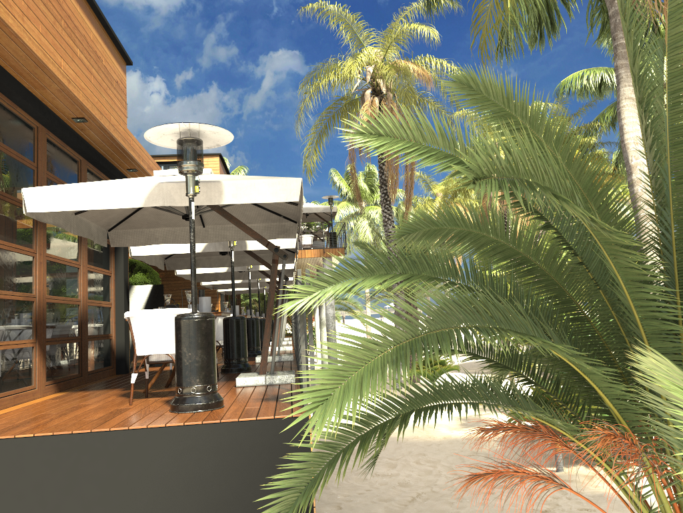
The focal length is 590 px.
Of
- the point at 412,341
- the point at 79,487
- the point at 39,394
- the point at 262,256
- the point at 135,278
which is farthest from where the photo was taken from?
the point at 135,278

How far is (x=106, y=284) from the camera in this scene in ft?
27.4

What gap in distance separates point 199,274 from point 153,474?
10512 mm

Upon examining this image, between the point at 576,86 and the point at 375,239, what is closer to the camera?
the point at 576,86

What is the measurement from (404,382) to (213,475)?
6.28 ft

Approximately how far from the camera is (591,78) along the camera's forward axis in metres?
25.9

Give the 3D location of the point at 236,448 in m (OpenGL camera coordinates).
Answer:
(-0.69, -1.33, -3.88)

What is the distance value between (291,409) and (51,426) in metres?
1.64

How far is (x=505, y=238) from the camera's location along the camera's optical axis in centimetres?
477

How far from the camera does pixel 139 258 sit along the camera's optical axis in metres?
8.97

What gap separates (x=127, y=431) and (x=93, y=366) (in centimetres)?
422

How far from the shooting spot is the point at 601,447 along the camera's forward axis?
3.48 m

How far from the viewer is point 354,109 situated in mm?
21366

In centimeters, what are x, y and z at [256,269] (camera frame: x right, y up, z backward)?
(-170, -49, -1184)

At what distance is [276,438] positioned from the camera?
12.8ft

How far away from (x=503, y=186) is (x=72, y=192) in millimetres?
4027

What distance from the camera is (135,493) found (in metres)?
3.79

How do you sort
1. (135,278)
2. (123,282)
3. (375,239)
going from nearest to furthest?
(123,282) < (135,278) < (375,239)

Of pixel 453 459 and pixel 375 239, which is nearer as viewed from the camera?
pixel 453 459

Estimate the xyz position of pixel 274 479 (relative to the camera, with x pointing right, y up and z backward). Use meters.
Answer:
(-0.44, -1.54, -3.87)

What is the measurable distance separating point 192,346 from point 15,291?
90.2 inches

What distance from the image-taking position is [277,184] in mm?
5227

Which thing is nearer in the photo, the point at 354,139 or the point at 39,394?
the point at 354,139
